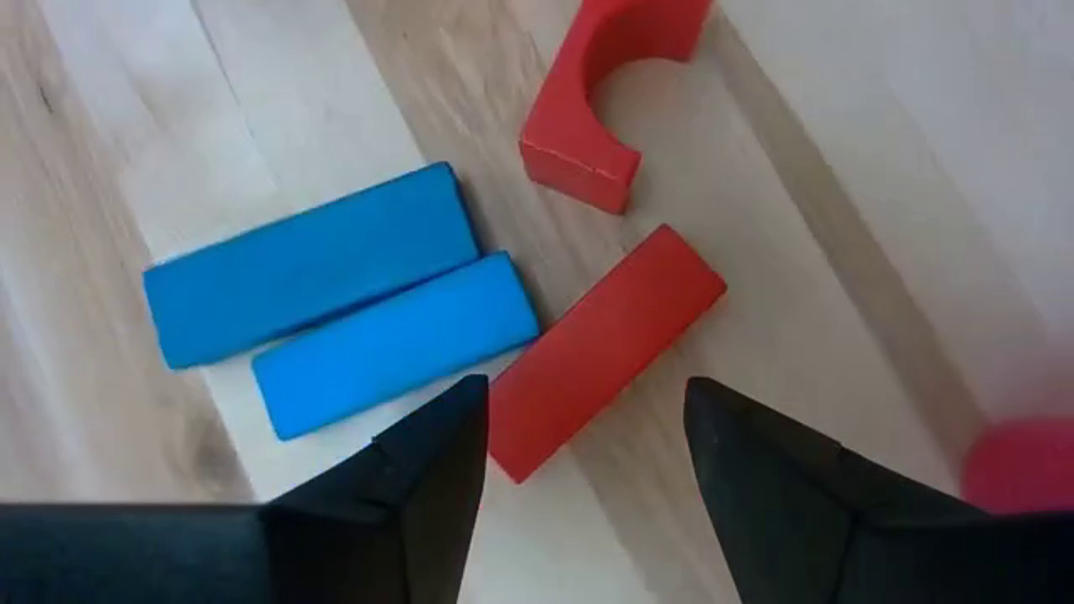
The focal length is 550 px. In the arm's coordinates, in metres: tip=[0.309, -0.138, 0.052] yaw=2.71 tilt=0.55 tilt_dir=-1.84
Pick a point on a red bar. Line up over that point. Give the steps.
Red bar: pixel (606, 349)
Where the gripper would land: (594, 404)
Gap right in the picture ≈ 0.004 m
Gap up in the picture ≈ 0.014 m
Picture right, in the arm's axes = (cos(yaw), sin(yaw)) = (cos(2.71), sin(2.71)) = (-0.908, 0.418)
Picture up, in the arm's axes = (-sin(yaw), cos(yaw)) = (-0.418, -0.908)
Move = gap right · picture right + gap up · picture up = 0.004 · (-0.908, 0.418) + 0.014 · (-0.418, -0.908) = (-0.009, -0.011) m
New position = tip + move = (0.309, -0.138) + (-0.009, -0.011) = (0.300, -0.149) m
Length of the move = √((-0.009)² + (-0.011)²) = 0.014 m
Lined up to begin with (within 0.02 m)? 0.014 < 0.02, so yes
